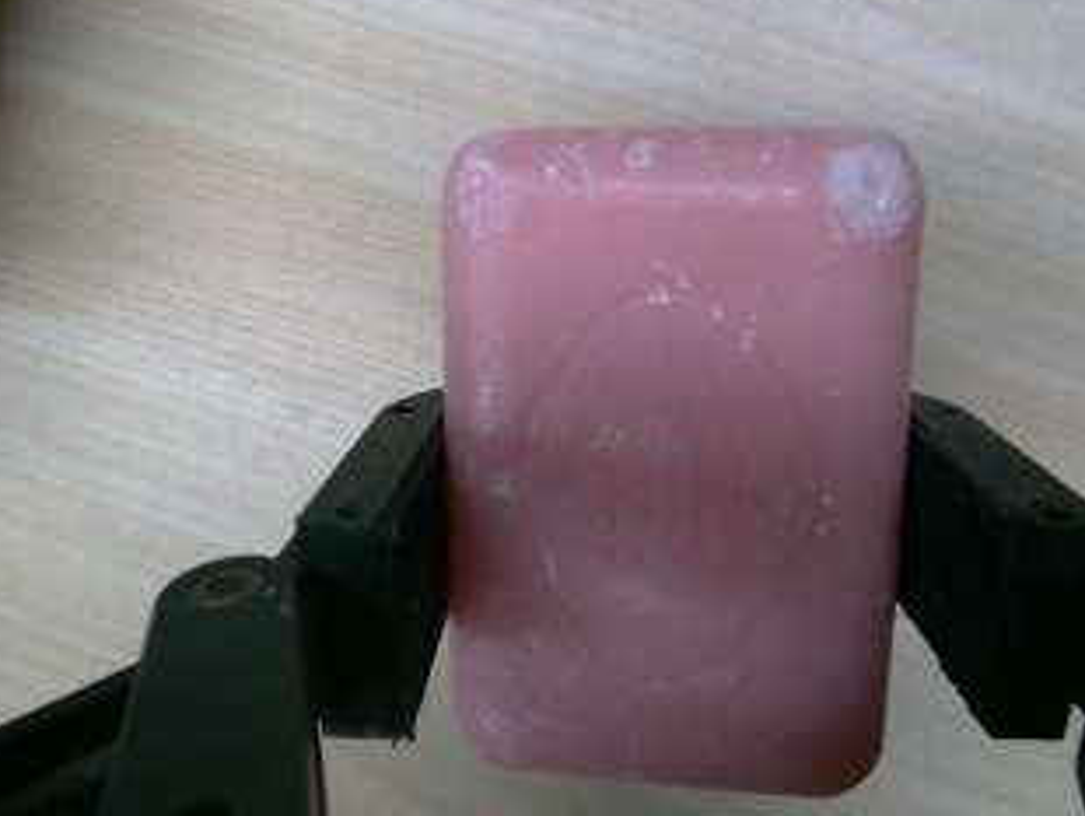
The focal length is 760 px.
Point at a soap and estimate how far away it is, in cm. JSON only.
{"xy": [684, 457], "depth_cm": 7.7}
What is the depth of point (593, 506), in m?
0.079
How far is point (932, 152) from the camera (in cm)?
13.0
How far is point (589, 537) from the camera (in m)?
0.080
